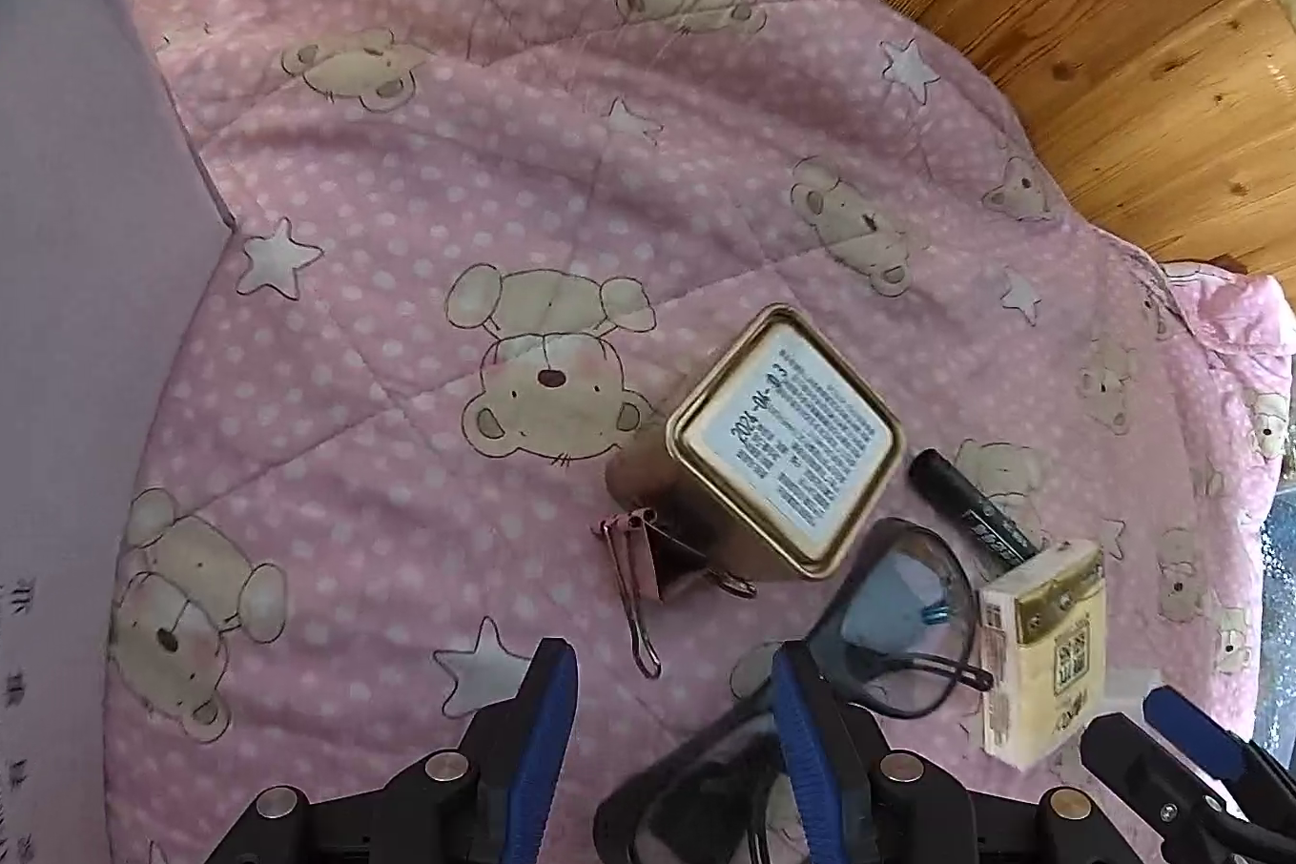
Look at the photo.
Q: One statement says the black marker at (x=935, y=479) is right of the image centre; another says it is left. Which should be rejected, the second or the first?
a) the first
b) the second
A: b
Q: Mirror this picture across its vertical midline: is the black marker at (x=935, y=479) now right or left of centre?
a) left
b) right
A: a
